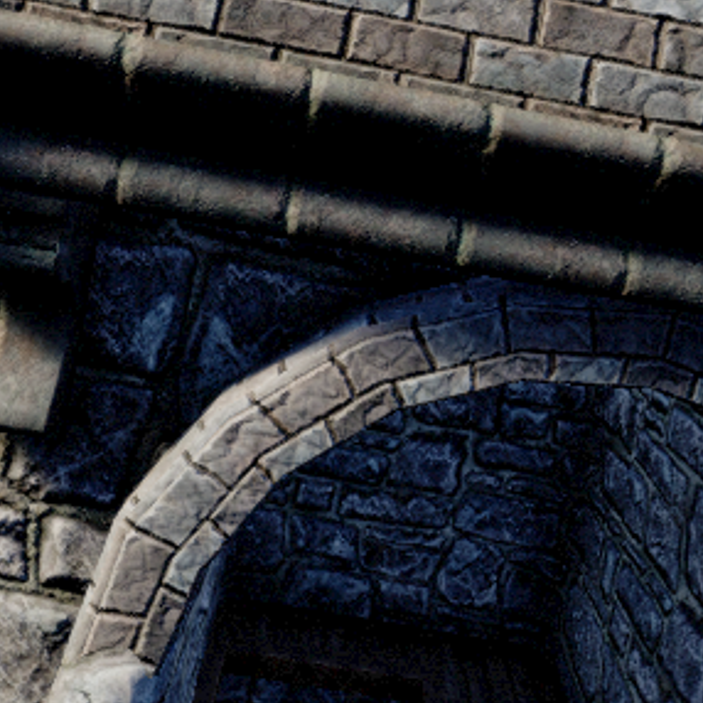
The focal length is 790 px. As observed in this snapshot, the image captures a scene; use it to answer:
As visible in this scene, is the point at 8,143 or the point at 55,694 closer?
the point at 8,143

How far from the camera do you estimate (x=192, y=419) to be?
119 inches

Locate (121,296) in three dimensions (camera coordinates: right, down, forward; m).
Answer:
(-0.82, -0.22, 2.90)

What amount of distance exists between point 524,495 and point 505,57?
225 inches

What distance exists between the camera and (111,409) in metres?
3.01

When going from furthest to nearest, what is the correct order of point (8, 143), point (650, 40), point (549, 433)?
1. point (549, 433)
2. point (8, 143)
3. point (650, 40)

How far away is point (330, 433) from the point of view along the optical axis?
2742 millimetres

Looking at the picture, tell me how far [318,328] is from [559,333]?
0.86m

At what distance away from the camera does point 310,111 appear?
2.21 meters

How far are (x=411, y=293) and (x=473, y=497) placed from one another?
4.85 metres

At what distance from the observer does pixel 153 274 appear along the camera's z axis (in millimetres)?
2873

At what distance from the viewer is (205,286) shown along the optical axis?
288cm

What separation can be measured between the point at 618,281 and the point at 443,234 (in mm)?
569

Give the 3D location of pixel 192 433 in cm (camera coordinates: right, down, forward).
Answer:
(-52, 24, 278)

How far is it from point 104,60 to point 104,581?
1733mm

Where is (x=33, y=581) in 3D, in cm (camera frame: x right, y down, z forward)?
(-115, 79, 319)

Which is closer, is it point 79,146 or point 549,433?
point 79,146

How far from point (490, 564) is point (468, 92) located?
6023 mm

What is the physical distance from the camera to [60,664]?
10.7 ft

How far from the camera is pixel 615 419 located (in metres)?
6.70

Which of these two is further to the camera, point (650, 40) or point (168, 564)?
point (168, 564)

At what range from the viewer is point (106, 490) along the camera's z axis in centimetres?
309

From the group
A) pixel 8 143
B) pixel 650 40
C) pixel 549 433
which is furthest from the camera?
pixel 549 433
